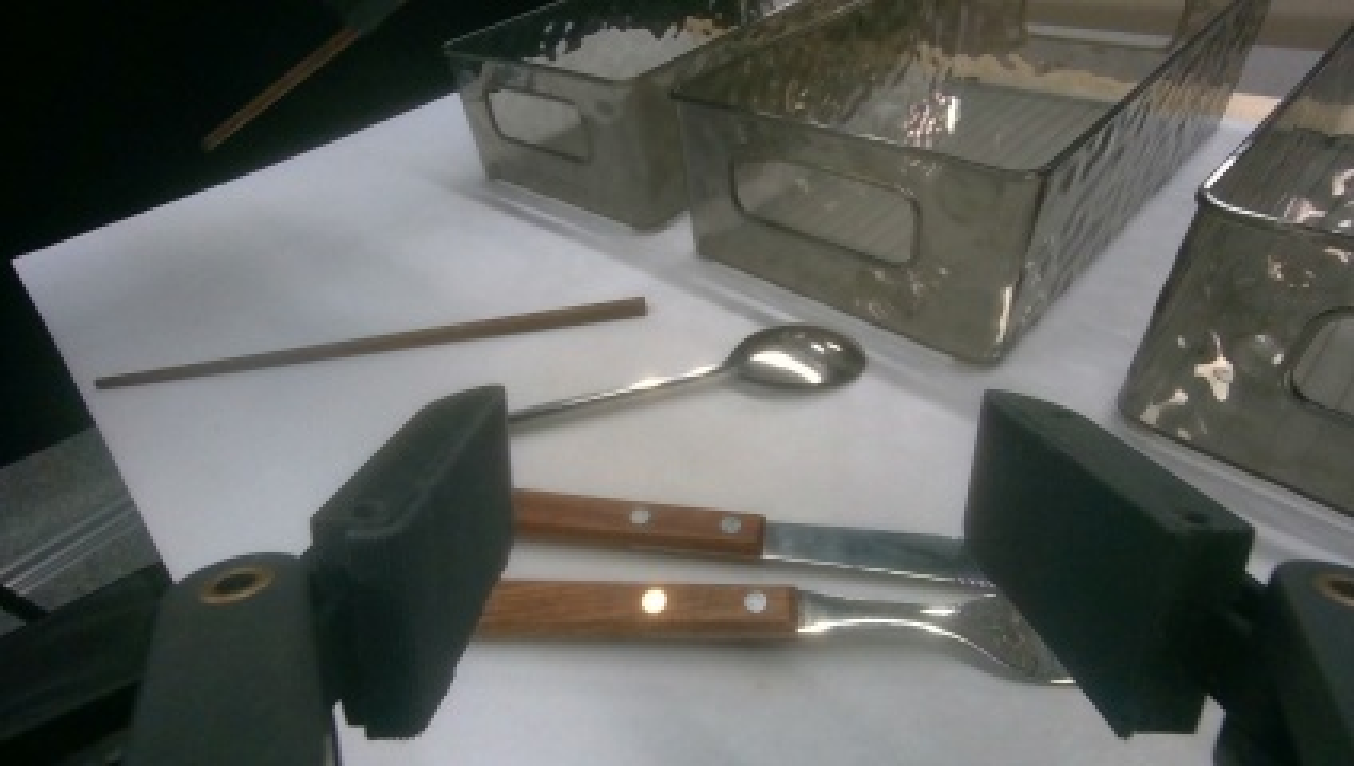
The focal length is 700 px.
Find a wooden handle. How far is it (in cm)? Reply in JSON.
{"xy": [538, 611], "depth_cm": 18.8}
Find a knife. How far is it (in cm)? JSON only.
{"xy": [640, 525], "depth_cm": 20.7}
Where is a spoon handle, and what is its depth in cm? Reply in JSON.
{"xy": [656, 384], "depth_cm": 26.5}
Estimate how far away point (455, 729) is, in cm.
17.9
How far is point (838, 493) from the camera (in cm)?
21.9
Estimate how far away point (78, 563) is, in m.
1.08
